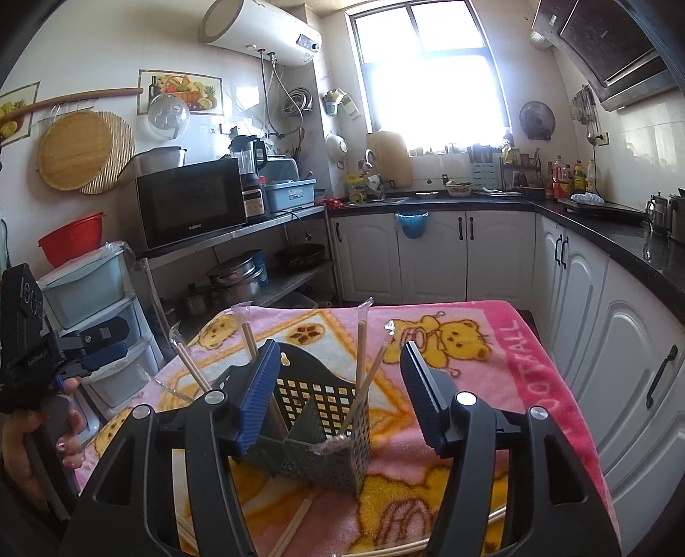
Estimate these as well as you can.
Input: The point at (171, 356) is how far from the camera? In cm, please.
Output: It's about 80.4 cm away.
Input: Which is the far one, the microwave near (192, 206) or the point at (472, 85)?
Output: The point at (472, 85) is further away.
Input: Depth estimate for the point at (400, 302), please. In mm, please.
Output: Approximately 1672 mm.
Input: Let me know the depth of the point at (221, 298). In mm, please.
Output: That's 1085 mm.
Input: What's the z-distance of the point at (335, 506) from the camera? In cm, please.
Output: Roughly 20.9 cm from the viewpoint.
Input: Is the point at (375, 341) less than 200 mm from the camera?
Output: No.
